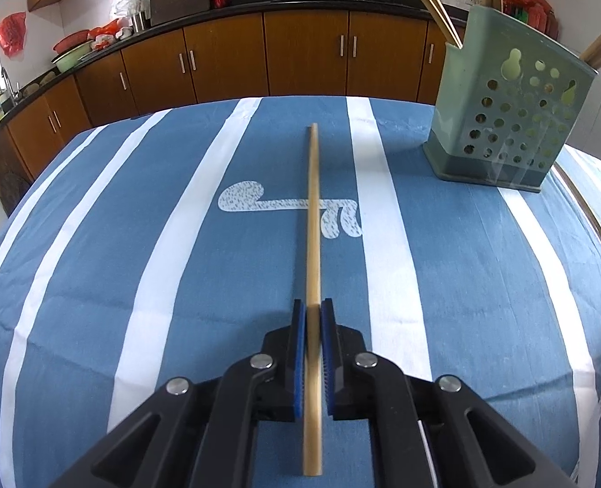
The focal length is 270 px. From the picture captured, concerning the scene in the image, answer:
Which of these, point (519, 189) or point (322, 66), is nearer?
point (519, 189)

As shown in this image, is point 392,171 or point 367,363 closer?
point 367,363

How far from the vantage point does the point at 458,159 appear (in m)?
0.174

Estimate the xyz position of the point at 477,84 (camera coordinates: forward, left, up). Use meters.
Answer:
(0.123, -0.111, 0.103)

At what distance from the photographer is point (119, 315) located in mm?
126

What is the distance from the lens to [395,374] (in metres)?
0.067

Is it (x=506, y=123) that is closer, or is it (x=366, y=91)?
(x=506, y=123)

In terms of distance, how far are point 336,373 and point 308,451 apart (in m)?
0.046

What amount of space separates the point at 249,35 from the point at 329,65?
391 mm

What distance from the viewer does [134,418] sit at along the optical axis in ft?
0.156

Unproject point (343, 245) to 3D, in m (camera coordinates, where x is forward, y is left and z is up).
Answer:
(0.151, -0.024, -0.001)

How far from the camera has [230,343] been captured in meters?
0.117

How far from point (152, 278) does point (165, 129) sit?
0.203 meters

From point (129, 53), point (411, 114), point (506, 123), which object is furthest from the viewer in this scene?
point (129, 53)

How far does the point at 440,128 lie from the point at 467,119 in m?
0.035

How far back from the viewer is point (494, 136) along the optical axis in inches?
5.94

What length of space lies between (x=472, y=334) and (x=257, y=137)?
0.225 metres

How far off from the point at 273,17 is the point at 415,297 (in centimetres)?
123.2

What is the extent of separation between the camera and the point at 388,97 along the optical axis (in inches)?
44.95

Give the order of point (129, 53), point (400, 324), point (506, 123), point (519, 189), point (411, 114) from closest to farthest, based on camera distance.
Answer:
point (400, 324) → point (506, 123) → point (519, 189) → point (411, 114) → point (129, 53)

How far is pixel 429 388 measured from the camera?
64 millimetres

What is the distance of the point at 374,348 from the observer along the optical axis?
0.113m

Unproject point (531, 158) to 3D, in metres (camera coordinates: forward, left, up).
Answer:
(0.157, -0.193, 0.073)
